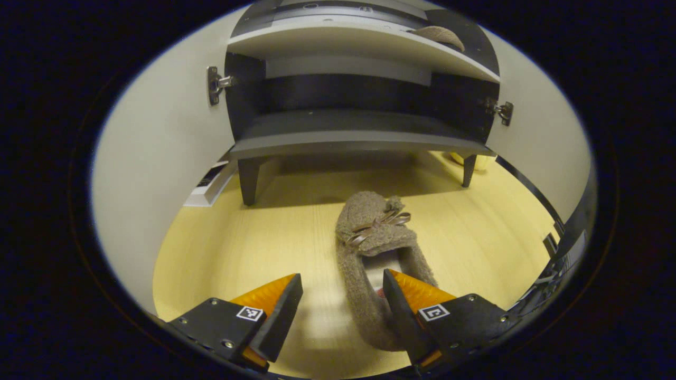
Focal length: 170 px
> What's the distance from my viewpoint to pixel <397, 281> in cm? Leave out the unit.
12.0
> How far off is pixel <243, 301> from whoever took this picture in cm? Leave out the unit.
8.0
> Find the distance between pixel <320, 219> and the camera. Measure in cm. Leave out the unit.
25.1
> Work out how far pixel <420, 304> is from the camera's viewpoint. Measure in cm. Leave out the unit.
7.9
> Range to pixel <275, 304> in cm? Leave out the unit.
8.5
